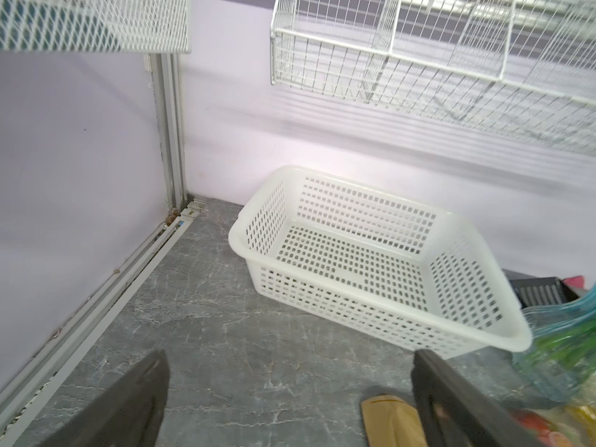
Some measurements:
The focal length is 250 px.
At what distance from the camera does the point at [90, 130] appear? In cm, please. 31.7 centimeters
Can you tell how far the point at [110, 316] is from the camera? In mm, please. 310 millimeters
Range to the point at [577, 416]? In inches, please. 11.9 inches
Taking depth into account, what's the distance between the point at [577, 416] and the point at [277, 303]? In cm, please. 36.7 centimeters
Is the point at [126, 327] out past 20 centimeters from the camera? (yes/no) yes
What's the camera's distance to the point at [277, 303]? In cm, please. 37.3 centimeters
